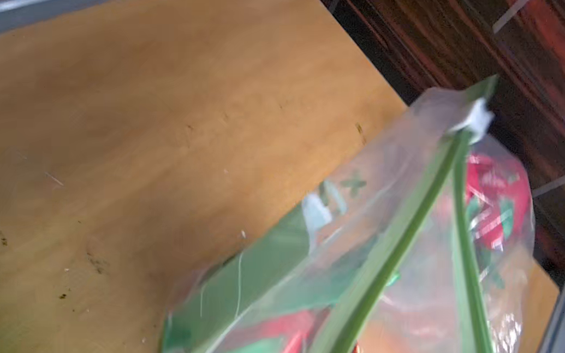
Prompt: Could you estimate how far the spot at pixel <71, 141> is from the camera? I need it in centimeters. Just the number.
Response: 38.8

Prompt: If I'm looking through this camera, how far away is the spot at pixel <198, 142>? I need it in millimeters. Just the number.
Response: 438

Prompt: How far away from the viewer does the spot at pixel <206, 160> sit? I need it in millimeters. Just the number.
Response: 431

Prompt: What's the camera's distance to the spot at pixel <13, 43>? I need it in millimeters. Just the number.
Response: 412

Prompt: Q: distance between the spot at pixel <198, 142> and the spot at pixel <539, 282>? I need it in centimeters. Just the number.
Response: 55.2

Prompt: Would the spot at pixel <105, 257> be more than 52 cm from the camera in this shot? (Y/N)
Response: N

